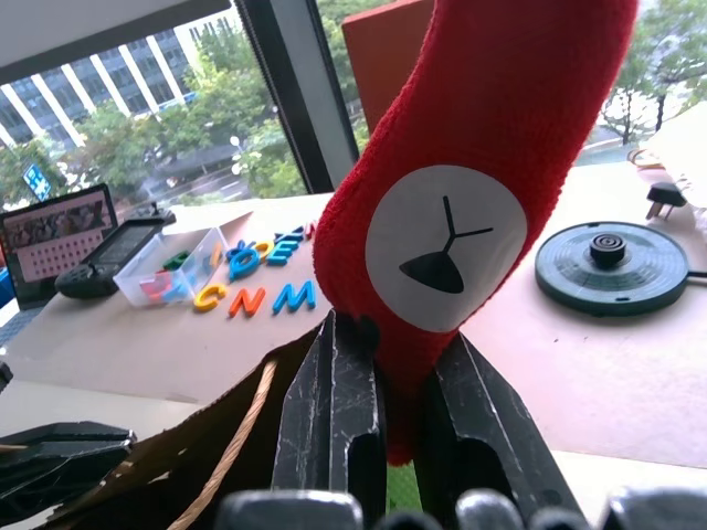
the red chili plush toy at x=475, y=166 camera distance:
5.7 centimeters
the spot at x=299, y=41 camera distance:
86.8 centimeters
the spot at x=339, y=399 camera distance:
6.1 centimeters
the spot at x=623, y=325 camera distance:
32.5 centimeters
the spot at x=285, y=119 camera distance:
88.3 centimeters
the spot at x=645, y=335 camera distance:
31.3 centimeters
